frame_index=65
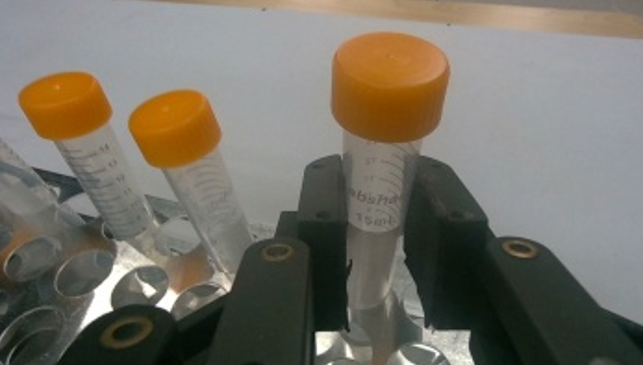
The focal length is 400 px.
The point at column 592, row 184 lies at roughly two hundred forty-one millimetres from the camera.
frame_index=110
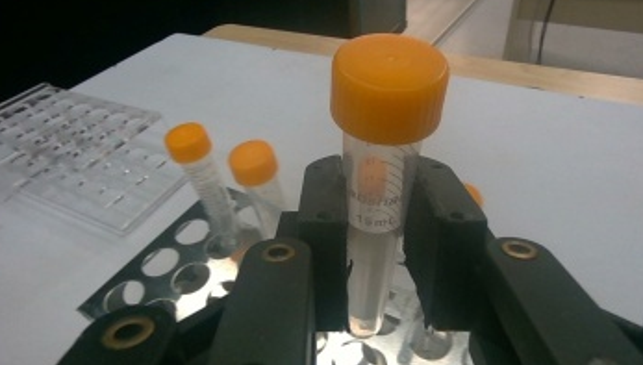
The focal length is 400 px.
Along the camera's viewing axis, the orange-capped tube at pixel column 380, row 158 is seventy-two millimetres out.
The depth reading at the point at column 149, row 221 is three hundred forty-eight millimetres.
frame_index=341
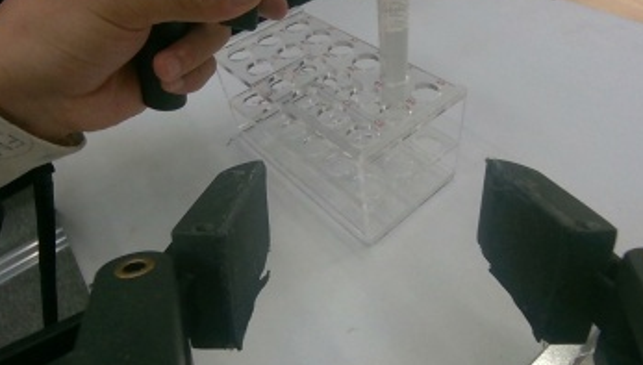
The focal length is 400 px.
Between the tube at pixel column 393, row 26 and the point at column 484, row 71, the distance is one hundred sixty-eight millimetres.
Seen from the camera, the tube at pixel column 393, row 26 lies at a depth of two hundred ten millimetres.
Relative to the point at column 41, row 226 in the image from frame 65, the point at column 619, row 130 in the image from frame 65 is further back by one hundred eleven millimetres.
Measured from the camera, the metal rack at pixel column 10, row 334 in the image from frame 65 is one hundred twenty-nine millimetres away.
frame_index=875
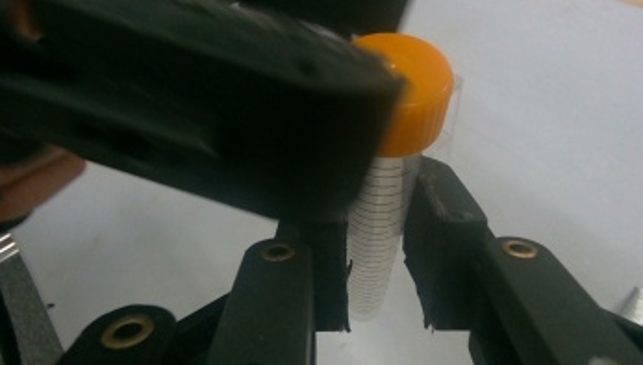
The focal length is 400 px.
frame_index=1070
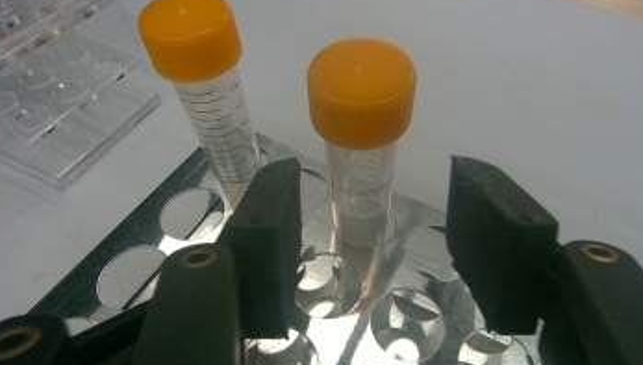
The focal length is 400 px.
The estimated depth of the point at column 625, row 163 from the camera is two hundred twenty-seven millimetres.
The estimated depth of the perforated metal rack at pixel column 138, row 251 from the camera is one hundred sixteen millimetres.
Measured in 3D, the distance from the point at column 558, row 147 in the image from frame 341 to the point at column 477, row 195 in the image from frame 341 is seventy-five millimetres.
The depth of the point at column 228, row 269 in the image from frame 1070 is sixty-seven millimetres.
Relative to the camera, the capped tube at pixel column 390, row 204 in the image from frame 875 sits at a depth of eighty-five millimetres.
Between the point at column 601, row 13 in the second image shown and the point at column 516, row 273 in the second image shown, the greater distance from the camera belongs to the point at column 601, row 13 in the second image shown.
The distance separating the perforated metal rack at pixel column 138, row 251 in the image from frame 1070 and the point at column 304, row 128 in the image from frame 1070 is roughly one hundred forty-nine millimetres.
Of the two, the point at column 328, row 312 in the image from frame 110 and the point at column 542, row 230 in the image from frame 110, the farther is the point at column 542, row 230 in the image from frame 110.
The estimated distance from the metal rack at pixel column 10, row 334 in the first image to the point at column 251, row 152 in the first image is one hundred eighty-two millimetres.
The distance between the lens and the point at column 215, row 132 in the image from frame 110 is four hundred forty millimetres.
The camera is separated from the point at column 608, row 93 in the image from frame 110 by four hundred forty-two millimetres.
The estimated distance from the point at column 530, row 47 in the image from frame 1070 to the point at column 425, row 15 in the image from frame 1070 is eighty-seven millimetres.
